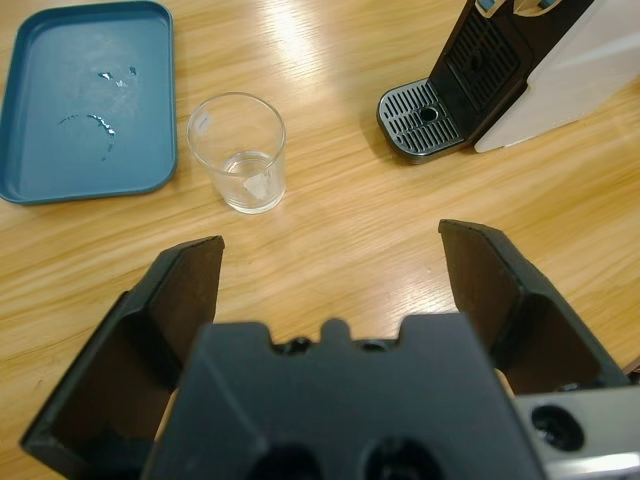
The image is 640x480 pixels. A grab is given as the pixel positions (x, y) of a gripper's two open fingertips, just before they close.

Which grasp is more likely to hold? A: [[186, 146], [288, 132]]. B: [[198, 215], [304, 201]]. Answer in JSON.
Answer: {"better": "A", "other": "slips"}

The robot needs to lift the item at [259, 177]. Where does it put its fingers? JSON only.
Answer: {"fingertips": [[185, 156], [291, 134]]}

